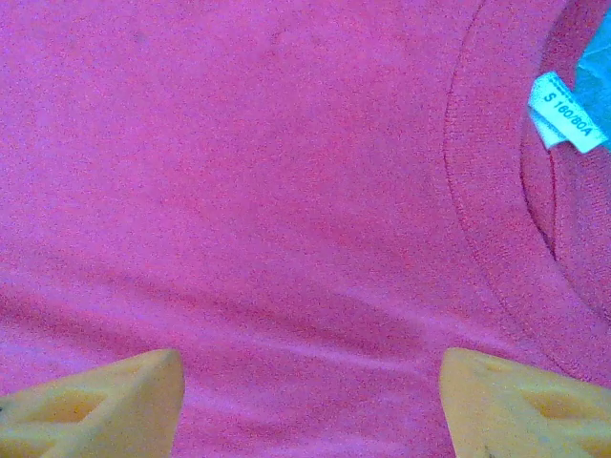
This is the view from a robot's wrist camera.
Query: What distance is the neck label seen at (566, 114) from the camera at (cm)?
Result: 12.0 centimetres
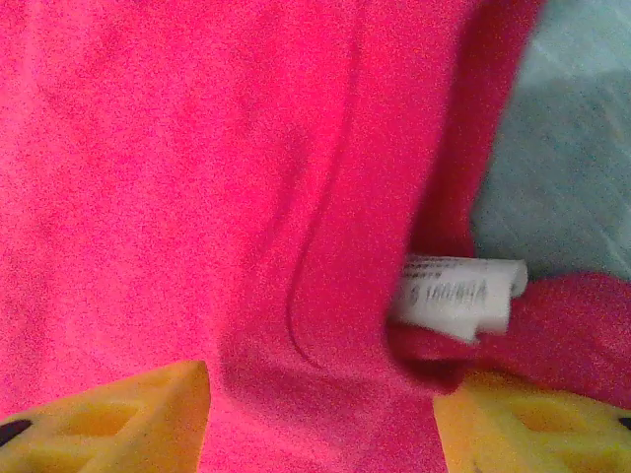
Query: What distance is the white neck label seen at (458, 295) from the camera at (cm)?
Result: 6.9 centimetres
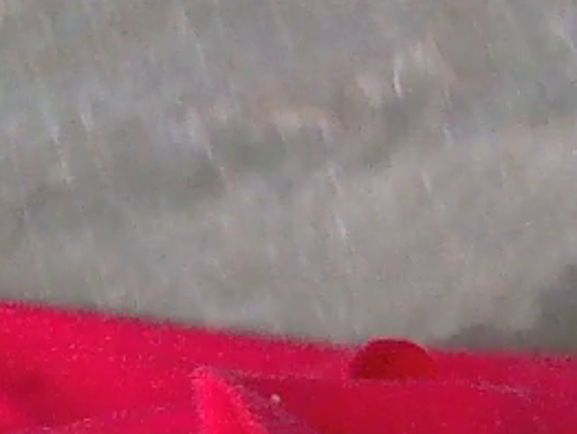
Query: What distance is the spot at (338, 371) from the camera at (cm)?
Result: 23.2 centimetres
